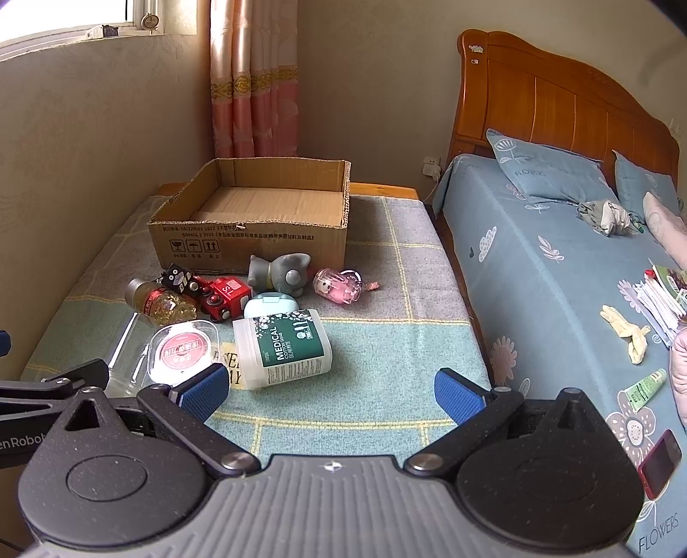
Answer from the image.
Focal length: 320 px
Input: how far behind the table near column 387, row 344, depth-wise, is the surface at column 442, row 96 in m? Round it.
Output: 0.89 m
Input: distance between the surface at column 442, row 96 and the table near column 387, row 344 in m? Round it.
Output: 1.40 m
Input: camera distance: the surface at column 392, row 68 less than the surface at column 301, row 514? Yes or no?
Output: no
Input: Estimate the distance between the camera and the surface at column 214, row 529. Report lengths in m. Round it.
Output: 0.04 m
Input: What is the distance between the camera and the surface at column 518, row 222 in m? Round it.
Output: 0.81 m
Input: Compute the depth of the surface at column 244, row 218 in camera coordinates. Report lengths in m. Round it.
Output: 0.47 m
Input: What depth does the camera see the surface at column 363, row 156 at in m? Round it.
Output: 1.48 m
